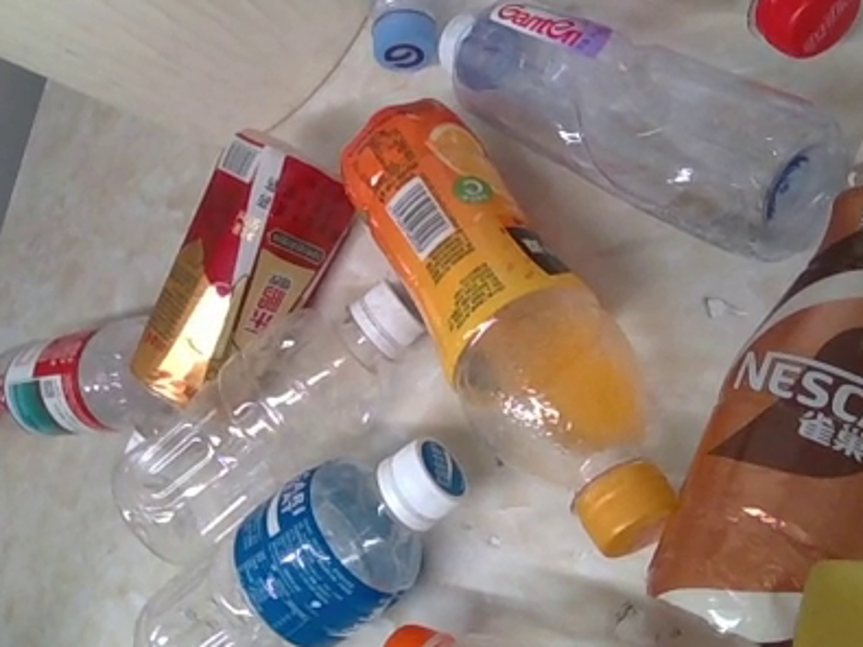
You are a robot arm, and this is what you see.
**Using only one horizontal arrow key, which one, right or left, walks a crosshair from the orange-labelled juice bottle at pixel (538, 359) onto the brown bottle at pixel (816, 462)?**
Right

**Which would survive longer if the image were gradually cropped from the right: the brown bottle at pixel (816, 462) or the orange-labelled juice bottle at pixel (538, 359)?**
The orange-labelled juice bottle

